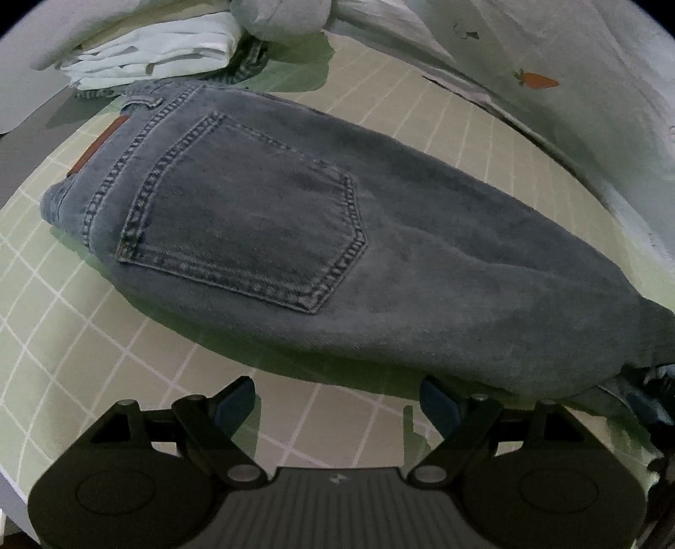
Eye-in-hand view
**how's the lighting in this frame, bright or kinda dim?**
Kinda dim, with soft shadows

**distance camera the green checked mat seen at (76, 338)
Round it. Don't use digits.**
Fifteen centimetres

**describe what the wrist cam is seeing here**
A pair of folded grey jeans lies back pocket up on a pale green surface with white grid lines, with a stack of folded cloth behind it and a black two-finger gripper in front.

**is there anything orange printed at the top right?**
Yes, a carrot shape

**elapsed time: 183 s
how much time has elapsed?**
183 s

